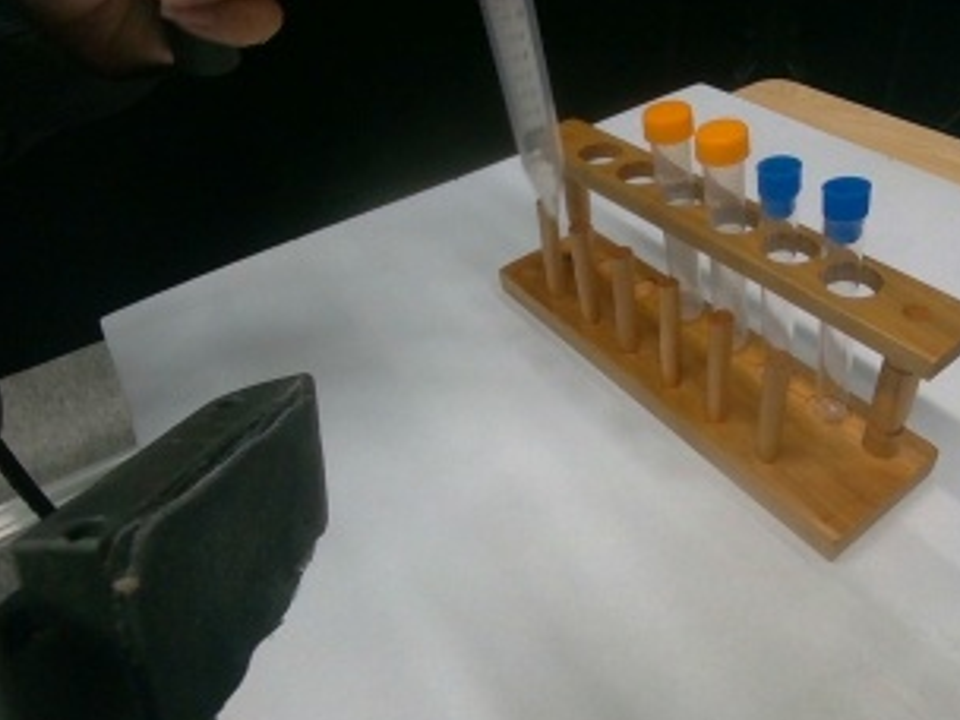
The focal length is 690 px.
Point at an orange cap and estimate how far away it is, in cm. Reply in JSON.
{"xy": [724, 134], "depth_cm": 26.3}
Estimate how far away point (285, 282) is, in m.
0.441
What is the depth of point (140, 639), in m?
0.055
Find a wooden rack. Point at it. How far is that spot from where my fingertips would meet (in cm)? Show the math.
Where the fingertips would meet: pixel (640, 402), depth: about 11.2 cm
Wooden rack: pixel (825, 472), depth: about 27.8 cm
Ahead = object depth - fingertip depth = 27.8 - 11.2 = 16.6 cm
Right of the fingertips: about 8.8 cm
Down from the fingertips: about 3.8 cm
Distance = sqrt(ahead^2 + right^2 + down^2) = sqrt(16.6^2 + 8.8^2 + 3.8^2) = 19.2 cm
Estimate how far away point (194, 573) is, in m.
0.062
